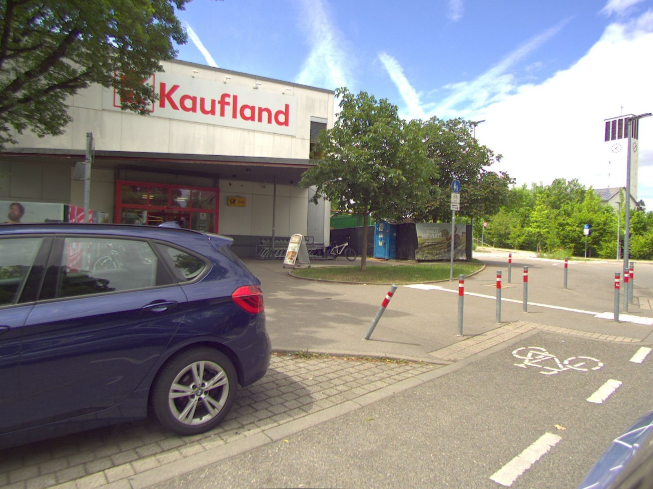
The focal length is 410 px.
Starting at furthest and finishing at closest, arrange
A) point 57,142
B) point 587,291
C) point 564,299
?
point 57,142 > point 587,291 > point 564,299

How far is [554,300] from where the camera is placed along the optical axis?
1001 cm

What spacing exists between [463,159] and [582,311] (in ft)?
43.4

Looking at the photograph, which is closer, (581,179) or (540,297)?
(540,297)

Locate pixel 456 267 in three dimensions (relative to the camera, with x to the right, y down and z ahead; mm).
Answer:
(5269, 914, 16809)

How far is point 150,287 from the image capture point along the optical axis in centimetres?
288

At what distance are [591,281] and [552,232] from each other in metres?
35.0

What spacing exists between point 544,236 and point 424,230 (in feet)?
117

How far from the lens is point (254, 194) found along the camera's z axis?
23709 millimetres

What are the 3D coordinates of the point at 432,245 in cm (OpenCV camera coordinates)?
(549, 4, 2153)

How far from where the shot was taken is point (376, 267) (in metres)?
16.6

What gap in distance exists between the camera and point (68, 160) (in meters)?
18.6

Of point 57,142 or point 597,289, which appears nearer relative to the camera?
point 597,289

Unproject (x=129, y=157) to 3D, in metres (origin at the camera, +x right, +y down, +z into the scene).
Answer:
(-9.01, -3.83, 17.99)

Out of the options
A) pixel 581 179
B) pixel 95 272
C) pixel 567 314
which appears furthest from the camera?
pixel 581 179

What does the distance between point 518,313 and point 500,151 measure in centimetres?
1712

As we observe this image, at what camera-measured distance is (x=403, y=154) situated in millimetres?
14070

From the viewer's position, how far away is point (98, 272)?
12.9 feet

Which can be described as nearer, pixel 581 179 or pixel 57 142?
pixel 57 142

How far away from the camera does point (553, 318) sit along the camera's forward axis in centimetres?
798

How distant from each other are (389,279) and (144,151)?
15217 millimetres

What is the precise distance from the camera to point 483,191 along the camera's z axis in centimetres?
1969

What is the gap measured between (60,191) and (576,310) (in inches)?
849
